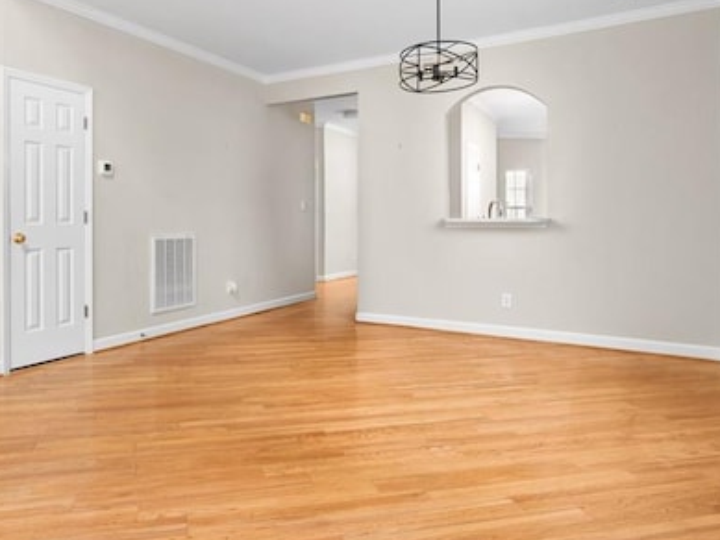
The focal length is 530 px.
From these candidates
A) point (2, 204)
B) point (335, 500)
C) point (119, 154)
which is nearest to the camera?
point (335, 500)

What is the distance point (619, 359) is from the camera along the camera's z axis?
14.3ft

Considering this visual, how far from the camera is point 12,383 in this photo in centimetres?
320

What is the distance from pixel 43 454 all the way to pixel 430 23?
407 cm

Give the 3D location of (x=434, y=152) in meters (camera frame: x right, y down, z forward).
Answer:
(0.68, -1.13, 5.15)

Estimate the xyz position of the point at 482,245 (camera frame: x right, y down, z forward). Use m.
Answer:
(1.08, -0.25, 5.07)

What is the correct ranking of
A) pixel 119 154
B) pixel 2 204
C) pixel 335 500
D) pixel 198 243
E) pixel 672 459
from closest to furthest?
1. pixel 335 500
2. pixel 672 459
3. pixel 2 204
4. pixel 119 154
5. pixel 198 243

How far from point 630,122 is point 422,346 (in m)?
2.43

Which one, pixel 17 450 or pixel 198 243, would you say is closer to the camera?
pixel 17 450

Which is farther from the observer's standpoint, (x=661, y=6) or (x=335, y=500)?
(x=661, y=6)

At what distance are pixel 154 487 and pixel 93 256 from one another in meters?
2.48

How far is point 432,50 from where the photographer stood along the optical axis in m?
4.92

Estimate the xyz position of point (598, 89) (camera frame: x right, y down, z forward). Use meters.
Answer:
(1.92, -1.50, 4.57)

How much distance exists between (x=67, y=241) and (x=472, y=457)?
3.12m

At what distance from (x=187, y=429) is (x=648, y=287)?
3.70 meters

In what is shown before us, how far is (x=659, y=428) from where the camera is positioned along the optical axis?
2975mm

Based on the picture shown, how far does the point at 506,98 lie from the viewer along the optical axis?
27.0 ft

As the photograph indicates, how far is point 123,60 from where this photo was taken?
4.06m

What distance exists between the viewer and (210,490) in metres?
2.07

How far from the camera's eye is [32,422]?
2.61 m

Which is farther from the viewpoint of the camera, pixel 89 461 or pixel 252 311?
pixel 252 311

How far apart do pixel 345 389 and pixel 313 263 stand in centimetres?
395

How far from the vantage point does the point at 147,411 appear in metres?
2.85
